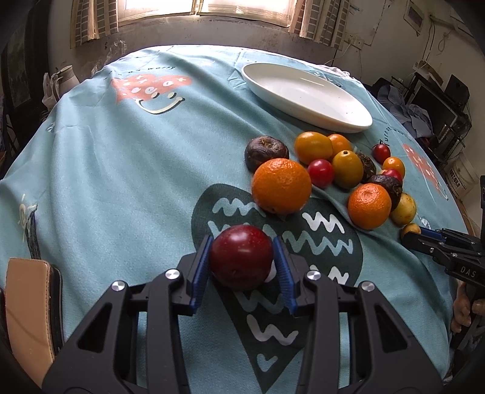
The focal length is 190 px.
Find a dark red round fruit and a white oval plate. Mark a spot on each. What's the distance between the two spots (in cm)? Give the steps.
Dark red round fruit: pixel (241, 256), depth ≈ 9.5 cm
White oval plate: pixel (306, 97), depth ≈ 31.2 cm
Difference across the image ≈ 25.1 cm
Depth difference = 31.2 − 9.5 = 21.7 cm
Total distance = √(difference across the image² + depth difference²) = √(25.1² + 21.7²) = 33.2 cm
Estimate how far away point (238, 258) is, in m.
0.095
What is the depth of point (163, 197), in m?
0.142
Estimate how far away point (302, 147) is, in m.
0.183
